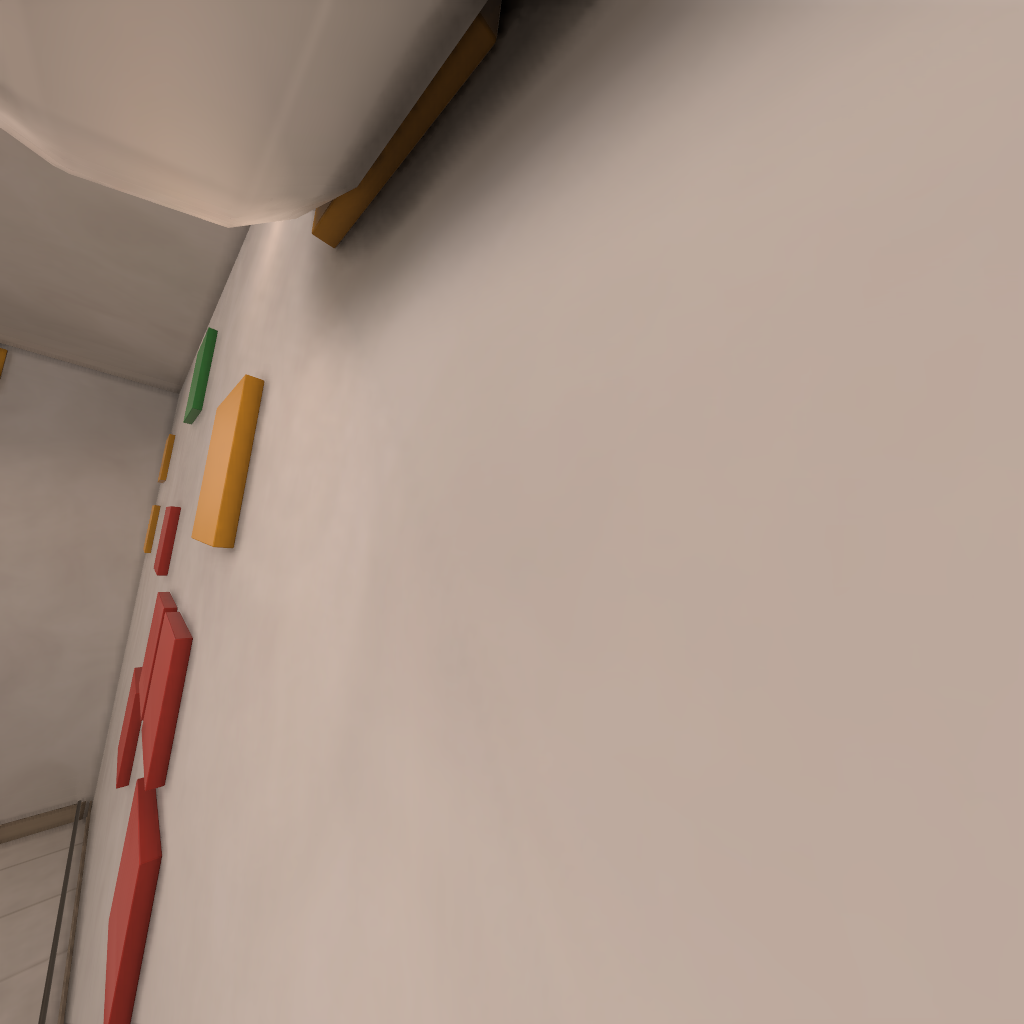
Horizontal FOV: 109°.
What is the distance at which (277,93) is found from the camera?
190 mm

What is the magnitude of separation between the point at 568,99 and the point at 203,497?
30.63 inches

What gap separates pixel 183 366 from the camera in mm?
2042

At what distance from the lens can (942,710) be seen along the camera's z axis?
2.78 inches

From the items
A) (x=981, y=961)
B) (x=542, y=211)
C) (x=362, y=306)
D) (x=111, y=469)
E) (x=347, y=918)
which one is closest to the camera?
(x=981, y=961)

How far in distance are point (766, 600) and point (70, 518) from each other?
3394 mm

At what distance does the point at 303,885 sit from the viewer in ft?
0.776

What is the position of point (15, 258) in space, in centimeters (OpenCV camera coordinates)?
(-174.9, -89.3, 127.7)

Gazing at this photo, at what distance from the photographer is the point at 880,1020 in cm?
7.0

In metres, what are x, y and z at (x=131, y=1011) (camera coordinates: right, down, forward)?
(-0.555, 0.729, 0.529)

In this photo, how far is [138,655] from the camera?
1.489m

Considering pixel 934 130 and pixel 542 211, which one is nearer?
pixel 934 130

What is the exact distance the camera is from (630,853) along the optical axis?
0.105 m

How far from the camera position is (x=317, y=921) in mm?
218

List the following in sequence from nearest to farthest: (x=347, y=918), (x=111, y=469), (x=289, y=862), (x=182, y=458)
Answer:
(x=347, y=918), (x=289, y=862), (x=182, y=458), (x=111, y=469)

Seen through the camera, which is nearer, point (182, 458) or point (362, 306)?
point (362, 306)

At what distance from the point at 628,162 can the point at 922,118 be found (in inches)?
3.51

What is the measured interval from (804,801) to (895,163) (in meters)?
0.152

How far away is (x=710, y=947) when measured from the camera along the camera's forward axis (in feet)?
0.293

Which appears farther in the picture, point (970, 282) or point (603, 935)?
point (603, 935)

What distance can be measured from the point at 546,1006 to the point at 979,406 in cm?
20.1

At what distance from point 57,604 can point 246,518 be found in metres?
2.849

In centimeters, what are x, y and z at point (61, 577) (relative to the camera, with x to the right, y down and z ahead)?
(-265.1, 38.5, 213.3)
